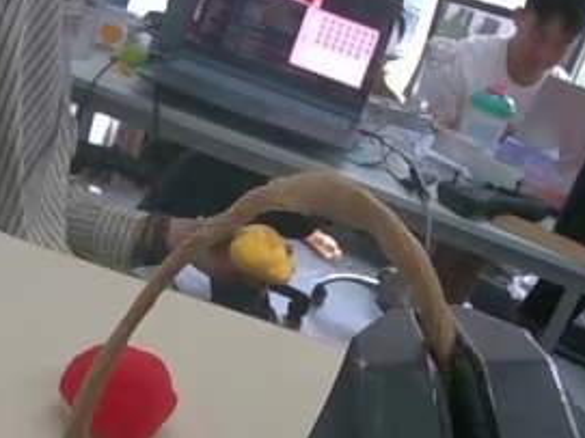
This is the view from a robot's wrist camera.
Question: What depth does the camera see pixel (104, 216) at?
A: 66 cm B: 110 cm
Answer: B

Question: how far is it pixel (16, 206) to pixel (458, 434)
A: 165 cm B: 95 cm
Answer: B

Question: Does pixel (458, 434) or pixel (16, 206) sit farther from the camera?
A: pixel (16, 206) B: pixel (458, 434)
Answer: A

Question: Is pixel (452, 318) or is pixel (232, 98) the farther one from the camera?
A: pixel (232, 98) B: pixel (452, 318)
Answer: A

